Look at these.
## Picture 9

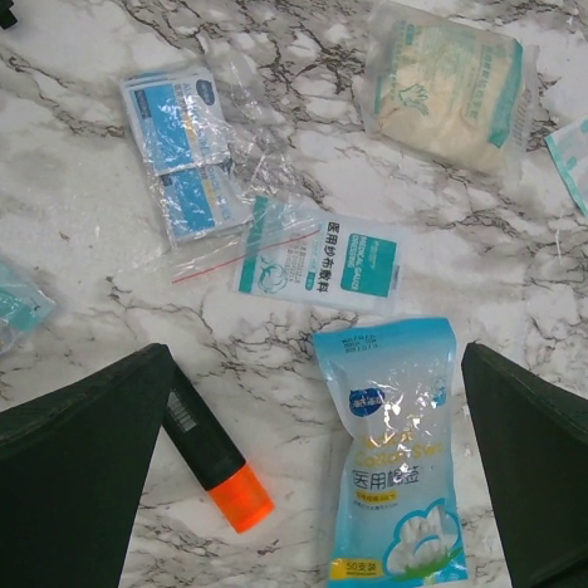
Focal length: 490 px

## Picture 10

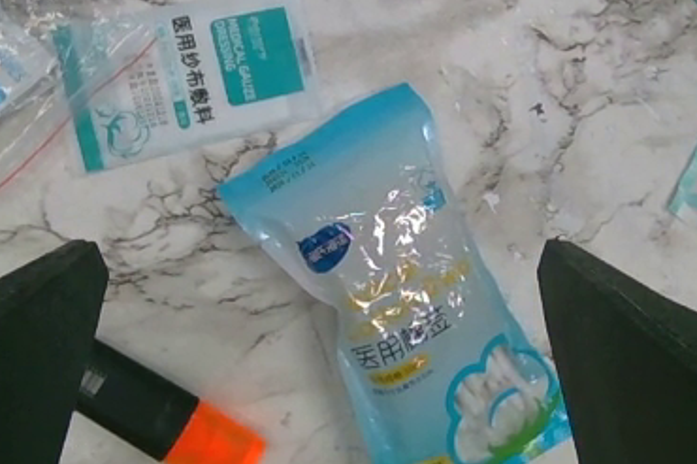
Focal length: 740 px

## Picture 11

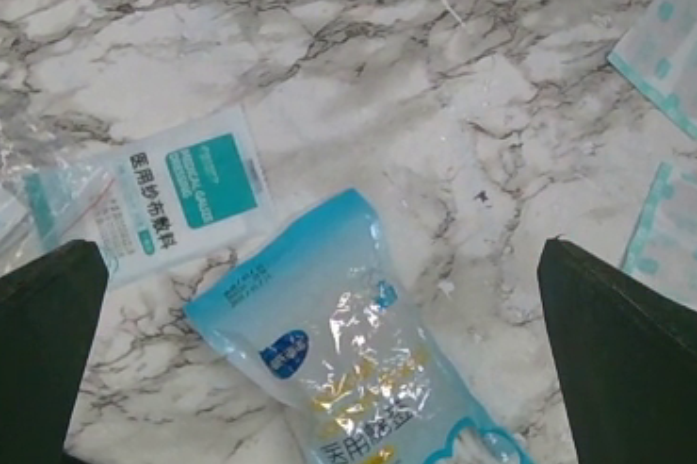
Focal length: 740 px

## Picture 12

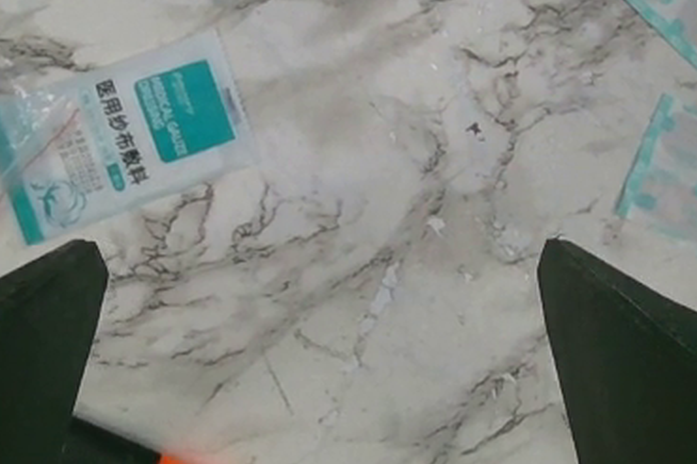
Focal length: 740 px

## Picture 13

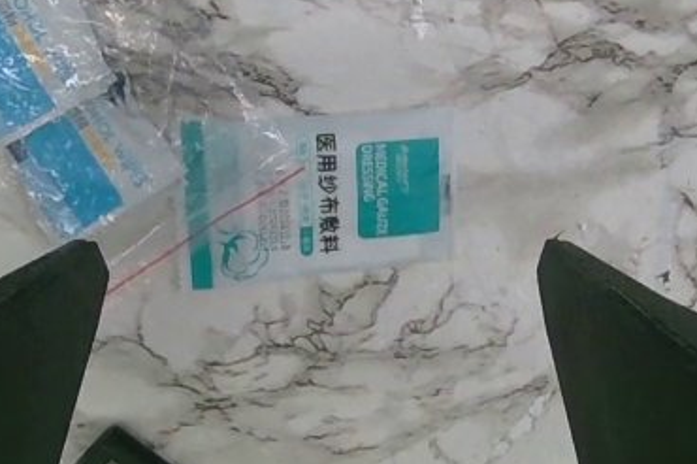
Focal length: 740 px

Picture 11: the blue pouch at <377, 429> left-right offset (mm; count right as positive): 16
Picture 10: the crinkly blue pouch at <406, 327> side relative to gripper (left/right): right
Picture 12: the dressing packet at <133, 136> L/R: left
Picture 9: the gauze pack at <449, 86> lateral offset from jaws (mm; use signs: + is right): 76
